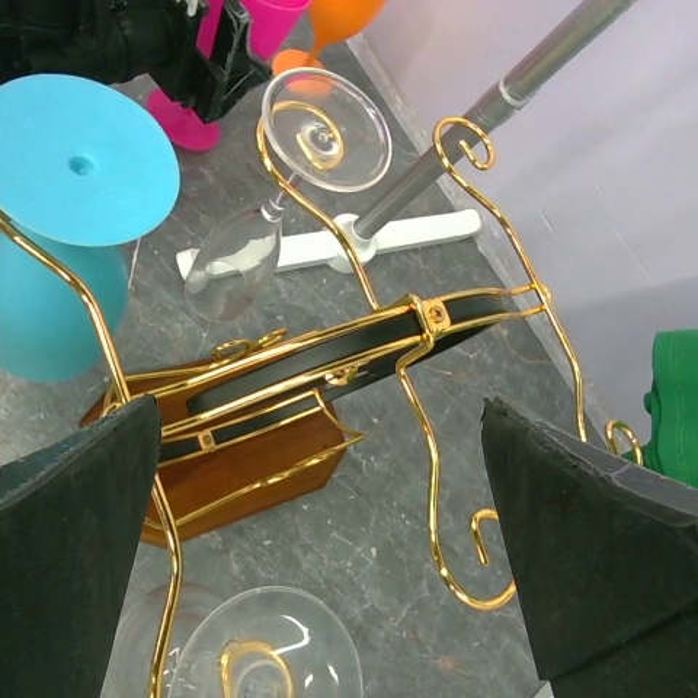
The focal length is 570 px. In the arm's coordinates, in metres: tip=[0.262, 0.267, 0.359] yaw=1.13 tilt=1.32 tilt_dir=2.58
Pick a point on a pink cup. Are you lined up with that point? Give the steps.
Pink cup: at (278, 22)
Going straight down, the gripper lands at: (137, 531)
Error right in the picture ≈ 0.035 m
Error up in the picture ≈ 0.360 m
Picture right, in the arm's axes = (cos(yaw), sin(yaw)) = (cos(1.13), sin(1.13)) = (0.427, 0.904)
Picture up, in the arm's axes = (-sin(yaw), cos(yaw)) = (-0.904, 0.427)
Move = error right · picture right + error up · picture up = 0.035 · (0.427, 0.904) + 0.360 · (-0.904, 0.427) = (-0.310, 0.185) m
Goal = tip + move = (0.262, 0.267) + (-0.310, 0.185) = (-0.048, 0.452) m
Distance to move = √((-0.310)² + 0.185²) = 0.361 m
Lined up (within 0.02 m)? 0.361 ≥ 0.02, so no
